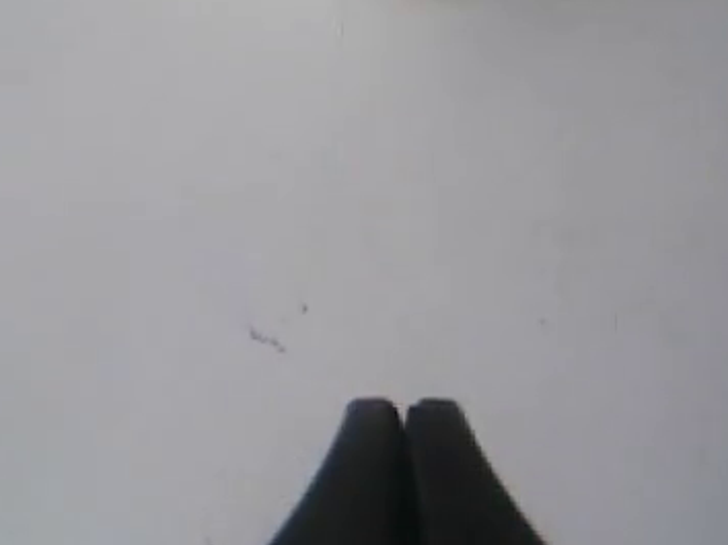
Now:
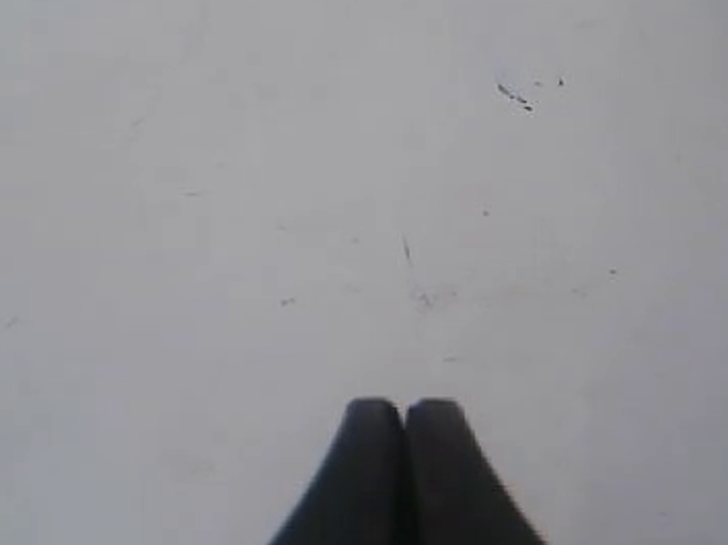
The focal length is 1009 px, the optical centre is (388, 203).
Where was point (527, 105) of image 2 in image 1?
[281, 353]
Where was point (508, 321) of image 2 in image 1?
out of view
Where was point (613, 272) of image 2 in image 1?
hidden
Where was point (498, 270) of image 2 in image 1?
out of view
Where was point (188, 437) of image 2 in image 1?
out of view
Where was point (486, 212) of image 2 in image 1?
[270, 491]
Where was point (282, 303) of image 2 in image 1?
out of view
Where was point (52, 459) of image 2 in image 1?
out of view
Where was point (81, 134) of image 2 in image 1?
out of view
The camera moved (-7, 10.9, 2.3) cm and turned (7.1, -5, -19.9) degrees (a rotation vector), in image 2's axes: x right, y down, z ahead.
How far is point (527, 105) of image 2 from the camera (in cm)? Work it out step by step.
Same point in image 1: (281, 353)
Lens distortion: small
Corrected for the turn = (281, 353) rotated by (-7.1, 5, 19.9) degrees = (299, 448)
Shift in y = 448 - 105 = 343 px
Pixels from centre = 448 - 203 = 245 px
Depth = (focal length * move down - pixels from centre * move ahead) / shift = (1009 * 10.9 - 245 * 2.3) / 343 = (10998.1 - 563.5) / 343 = 10434.6 / 343 = 30.4 cm
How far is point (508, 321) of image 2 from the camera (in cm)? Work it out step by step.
Same point in image 1: out of view, so can't triangulate
Depth by eye ≈ 25.2 cm
